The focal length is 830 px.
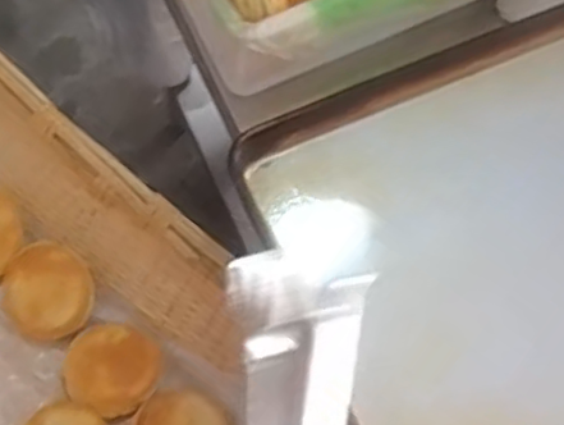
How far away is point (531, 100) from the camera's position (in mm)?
787

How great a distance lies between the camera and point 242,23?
678 millimetres

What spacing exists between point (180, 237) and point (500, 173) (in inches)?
12.25

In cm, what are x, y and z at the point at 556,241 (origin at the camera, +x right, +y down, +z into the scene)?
(23.3, 2.4, 73.9)

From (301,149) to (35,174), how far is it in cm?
31.2

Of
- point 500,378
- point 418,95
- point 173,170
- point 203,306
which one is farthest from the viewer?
point 173,170

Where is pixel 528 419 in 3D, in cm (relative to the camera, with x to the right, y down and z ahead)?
(19.9, 16.8, 70.6)

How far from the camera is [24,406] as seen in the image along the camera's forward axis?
2.871 ft

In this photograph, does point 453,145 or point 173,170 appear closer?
point 453,145

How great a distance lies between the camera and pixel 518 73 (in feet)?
2.62

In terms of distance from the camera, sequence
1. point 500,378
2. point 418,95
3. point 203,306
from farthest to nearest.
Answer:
point 203,306, point 418,95, point 500,378

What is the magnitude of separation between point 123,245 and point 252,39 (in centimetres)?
30.4

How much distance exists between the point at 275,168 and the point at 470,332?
0.718 feet

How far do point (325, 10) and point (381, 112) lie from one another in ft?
0.43

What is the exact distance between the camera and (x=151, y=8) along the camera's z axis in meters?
1.12

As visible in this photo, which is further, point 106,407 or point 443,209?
point 106,407

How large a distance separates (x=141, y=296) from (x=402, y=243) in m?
0.31

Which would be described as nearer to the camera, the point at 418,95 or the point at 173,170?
the point at 418,95

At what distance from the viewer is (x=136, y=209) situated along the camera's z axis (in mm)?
834

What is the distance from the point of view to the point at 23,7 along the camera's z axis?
1744 mm

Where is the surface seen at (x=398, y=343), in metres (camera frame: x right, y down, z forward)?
(0.098, 0.111, 0.724)

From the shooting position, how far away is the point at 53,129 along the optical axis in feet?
2.76

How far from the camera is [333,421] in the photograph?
0.50 m
